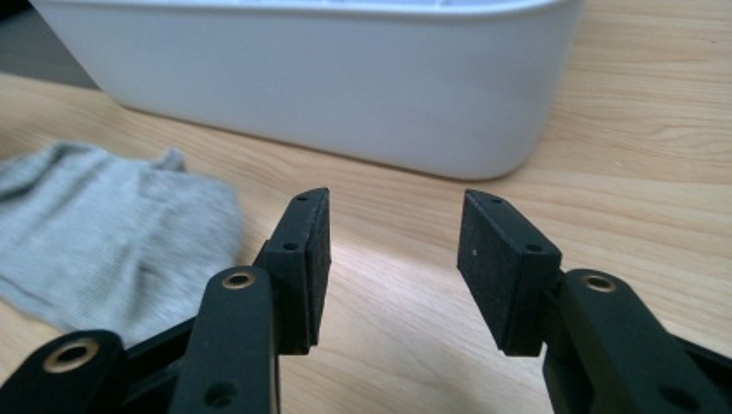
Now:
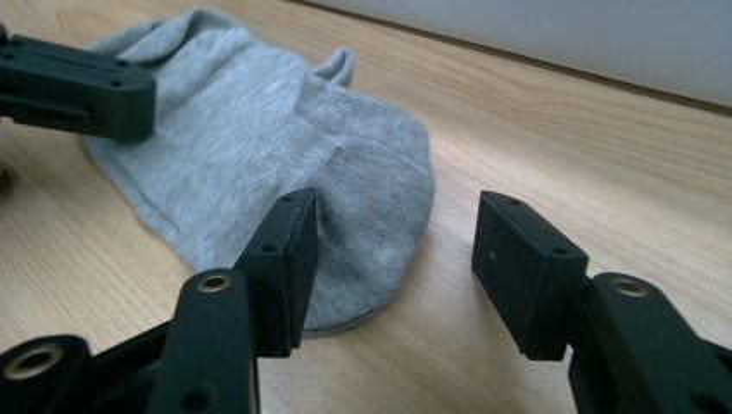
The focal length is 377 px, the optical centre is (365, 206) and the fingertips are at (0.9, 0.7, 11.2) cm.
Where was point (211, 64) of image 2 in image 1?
[74, 180]
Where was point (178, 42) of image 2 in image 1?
[43, 169]
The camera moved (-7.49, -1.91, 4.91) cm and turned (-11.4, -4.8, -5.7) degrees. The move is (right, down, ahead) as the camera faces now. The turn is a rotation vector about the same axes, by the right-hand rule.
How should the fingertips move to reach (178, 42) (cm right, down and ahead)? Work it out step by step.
In image 1: (43, 169)
Lens distortion: small
Corrected for the turn = (43, 169) rotated by (11.4, 4.8, 5.7) degrees = (89, 66)
Parallax in x = 89 - 178 = -89 px
Pixels from centre = 89 - 365 = -276 px
Depth = (focal length * move right - pixels from centre * move ahead) / parallax = (377 * (-7.49) - (-276) * 4.91) / (-89) = (-2823.73 - (-1355.16)) / (-89) = -1468.57 / (-89) = 16.5 cm
Right of the camera = (x - centre x) * depth / focal length = (178 - 365) * 16.5 / 377 = -8.2 cm
Down from the camera = (y - centre y) * depth / focal length = (42 - 206) * 16.5 / 377 = -7.2 cm
From the fingertips = (right, down, depth) - fingertips = (-8.2, -7.2, 16.5) - (0.9, 0.7, 11.2) = (-9.1, -7.9, 5.3) cm
If I closed now, would that point be between the fingertips? no
